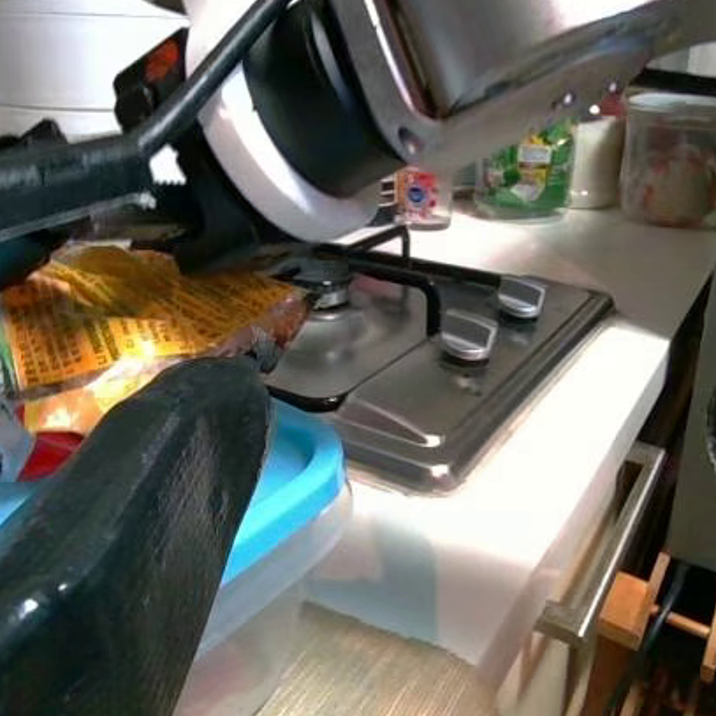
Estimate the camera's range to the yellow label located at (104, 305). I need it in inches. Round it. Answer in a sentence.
The yellow label located at (104, 305) lies at roughly 7 inches from the camera.
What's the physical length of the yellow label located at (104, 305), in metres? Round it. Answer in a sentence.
A ruler laid along the yellow label located at (104, 305) would read about 0.07 metres.
